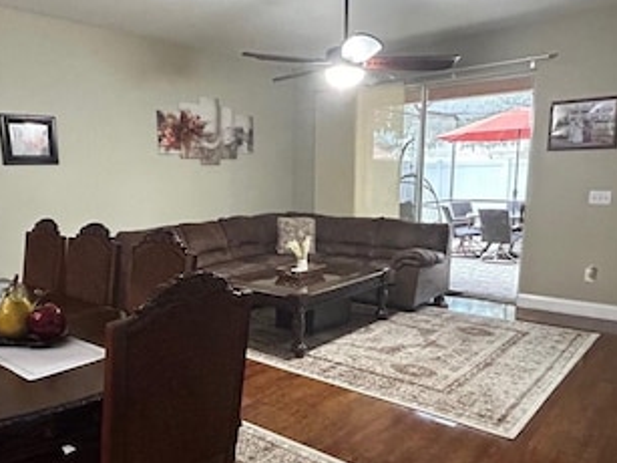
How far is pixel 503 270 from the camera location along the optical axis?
731cm

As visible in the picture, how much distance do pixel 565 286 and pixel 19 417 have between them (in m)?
5.11

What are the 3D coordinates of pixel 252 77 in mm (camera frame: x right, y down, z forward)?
(-717, -1794, 6214)

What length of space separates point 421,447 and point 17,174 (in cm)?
357

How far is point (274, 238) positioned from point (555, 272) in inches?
116

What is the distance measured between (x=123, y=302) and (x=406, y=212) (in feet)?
14.7

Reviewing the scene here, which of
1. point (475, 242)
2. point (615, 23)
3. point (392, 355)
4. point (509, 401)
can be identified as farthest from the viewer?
point (475, 242)

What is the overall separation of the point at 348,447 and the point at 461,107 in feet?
24.9

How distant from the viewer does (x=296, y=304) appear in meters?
3.72

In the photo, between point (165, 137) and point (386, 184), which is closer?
point (165, 137)

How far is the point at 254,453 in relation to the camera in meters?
2.44

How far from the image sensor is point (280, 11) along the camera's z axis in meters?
4.35

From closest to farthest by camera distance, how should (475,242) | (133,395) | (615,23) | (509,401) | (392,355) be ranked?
1. (133,395)
2. (509,401)
3. (392,355)
4. (615,23)
5. (475,242)

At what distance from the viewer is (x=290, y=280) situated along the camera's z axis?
411 cm

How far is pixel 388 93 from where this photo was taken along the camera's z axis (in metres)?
6.34

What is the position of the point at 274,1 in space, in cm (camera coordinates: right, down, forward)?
(-30, -174, 409)

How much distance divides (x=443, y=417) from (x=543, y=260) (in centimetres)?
293

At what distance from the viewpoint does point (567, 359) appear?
12.8 ft

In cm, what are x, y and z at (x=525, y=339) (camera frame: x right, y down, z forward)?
(169, 89, 430)

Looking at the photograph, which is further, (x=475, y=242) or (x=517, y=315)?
(x=475, y=242)

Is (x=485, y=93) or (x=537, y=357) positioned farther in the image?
(x=485, y=93)

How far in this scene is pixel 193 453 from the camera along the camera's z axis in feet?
4.45

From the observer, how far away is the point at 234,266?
16.7 ft
